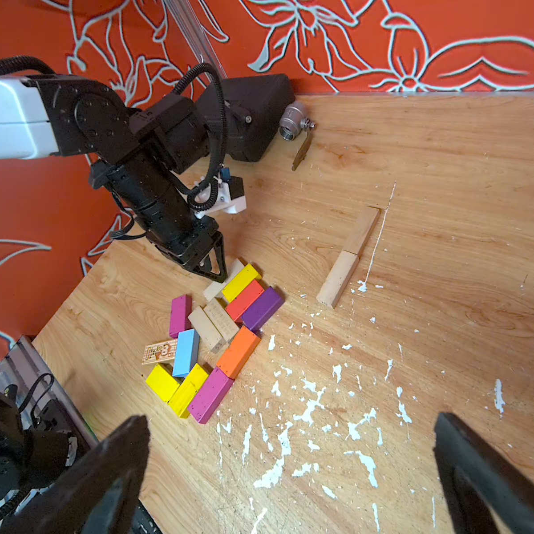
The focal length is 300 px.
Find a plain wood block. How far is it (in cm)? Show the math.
Location: (347, 260)
Opposite edges: (324, 304), (351, 252)
Size in pixels = √((351 − 324)² + (304 − 252)²) = 59 px
Actual size ≈ 7.6 cm
Depth = focal length × actual size / size in pixels = 300 × 7.6 / 59 = 38.6 cm
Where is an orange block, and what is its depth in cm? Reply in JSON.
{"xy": [231, 362], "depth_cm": 39.7}
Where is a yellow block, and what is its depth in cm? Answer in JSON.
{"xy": [190, 386], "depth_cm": 40.1}
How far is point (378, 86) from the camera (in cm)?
60.6
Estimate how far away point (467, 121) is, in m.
0.470
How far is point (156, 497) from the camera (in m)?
0.360
